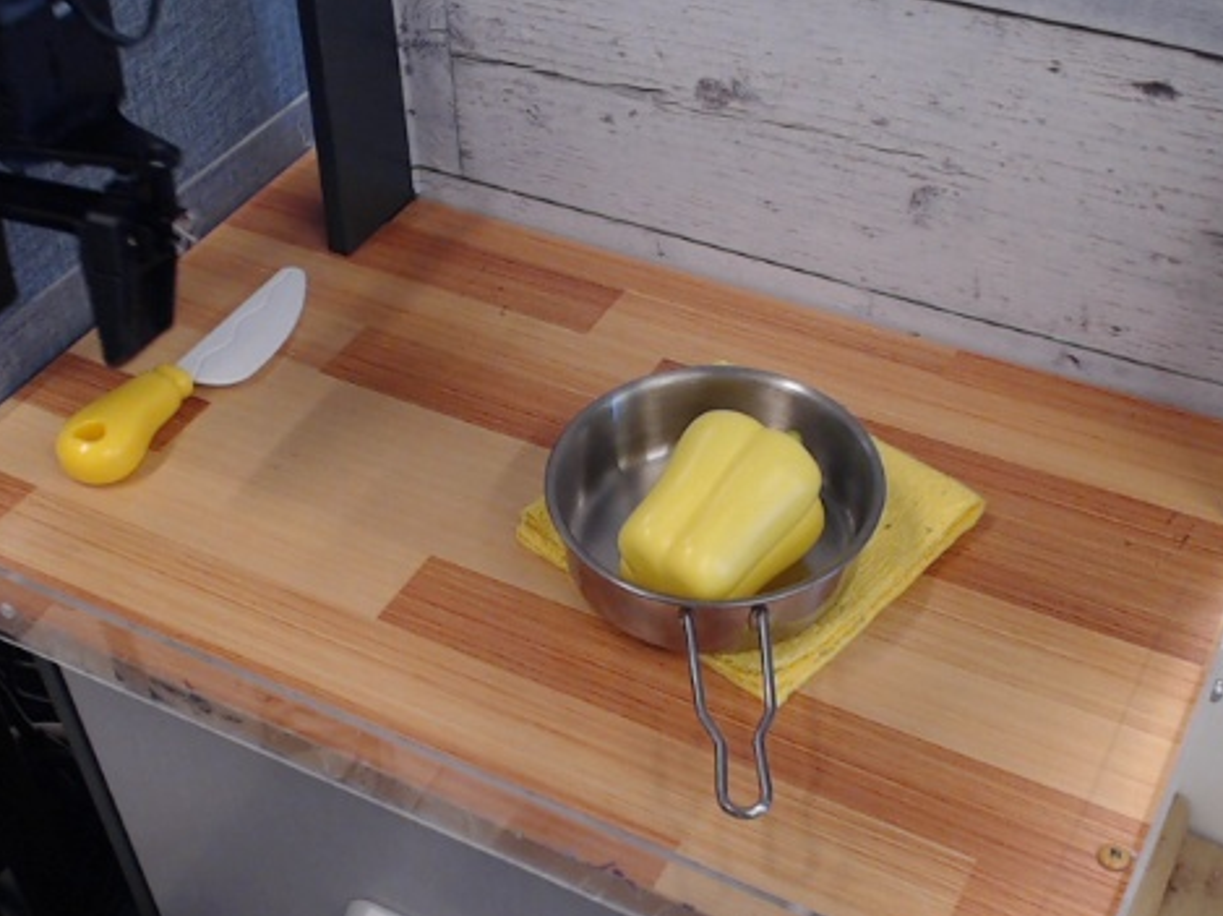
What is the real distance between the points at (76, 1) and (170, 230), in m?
0.066
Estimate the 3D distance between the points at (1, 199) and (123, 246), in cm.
4.7
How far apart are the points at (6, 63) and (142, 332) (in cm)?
8.7
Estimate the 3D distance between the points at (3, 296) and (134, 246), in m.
0.077
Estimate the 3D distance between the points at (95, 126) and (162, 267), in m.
0.044
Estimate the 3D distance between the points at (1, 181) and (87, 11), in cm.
5.6
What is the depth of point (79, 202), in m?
0.451
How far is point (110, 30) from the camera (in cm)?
45.3
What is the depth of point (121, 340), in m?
0.464
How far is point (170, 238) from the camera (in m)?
0.444
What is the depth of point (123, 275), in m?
0.447
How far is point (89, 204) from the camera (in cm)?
45.0
